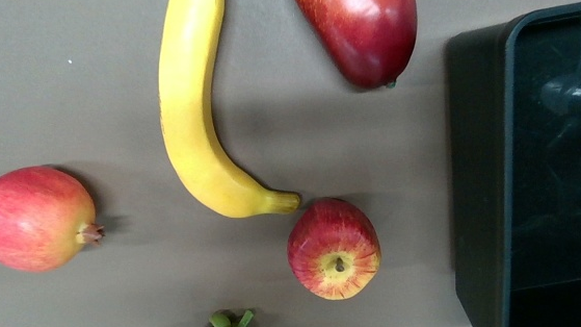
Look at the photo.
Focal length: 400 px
If you're looking at the banana at (x=211, y=177) in the image and want to look at the apple at (x=334, y=251) next, which way do you shift your gaze, right or left?
Options: right | left
right
Quick one: tapping the apple at (x=334, y=251) to move it farther from the banana at (x=211, y=177). left or right side, as seen in the image?
Options: left | right
left
Suppose the picture is shown in a mirror. Does the box at (x=534, y=79) then appear on the right?
Options: no | yes
no
Sorting detections by x ascending, would the box at (x=534, y=79) come after or before an object sitting exactly at the image centre?
Options: after | before
after
